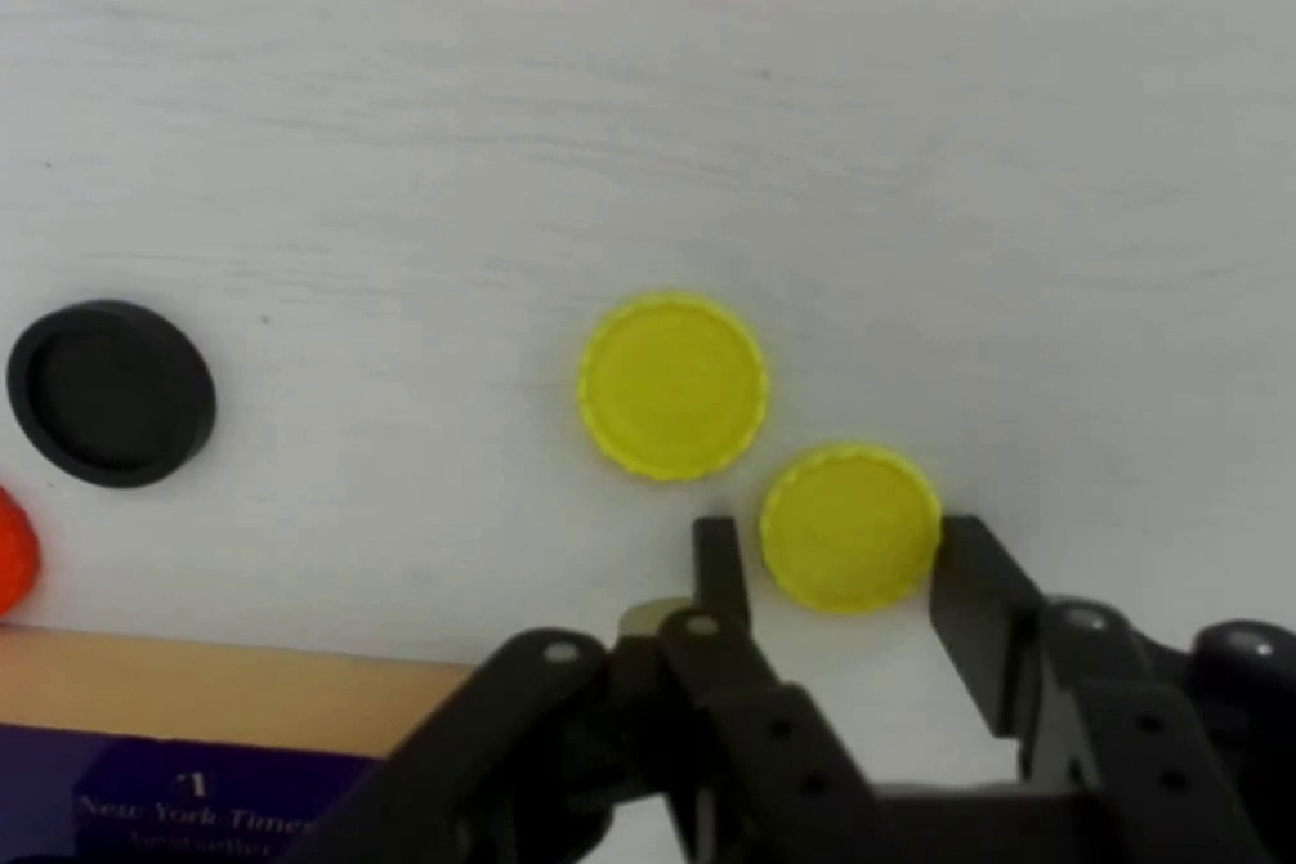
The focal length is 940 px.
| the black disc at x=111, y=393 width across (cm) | 3 |
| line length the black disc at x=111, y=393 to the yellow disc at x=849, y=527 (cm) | 13 |
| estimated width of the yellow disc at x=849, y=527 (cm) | 3 |
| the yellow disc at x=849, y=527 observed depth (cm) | 16 |
